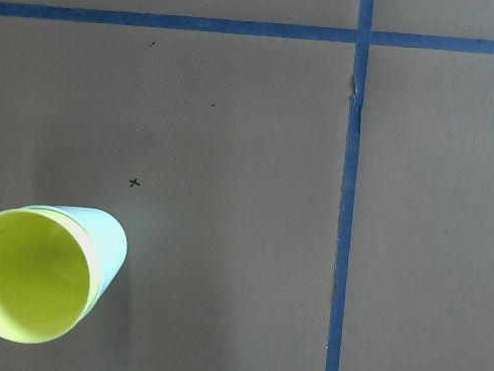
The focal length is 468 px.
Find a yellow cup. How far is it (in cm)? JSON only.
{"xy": [28, 274], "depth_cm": 32.0}
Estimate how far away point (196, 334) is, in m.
0.37
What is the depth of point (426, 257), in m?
0.36
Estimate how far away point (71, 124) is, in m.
0.36
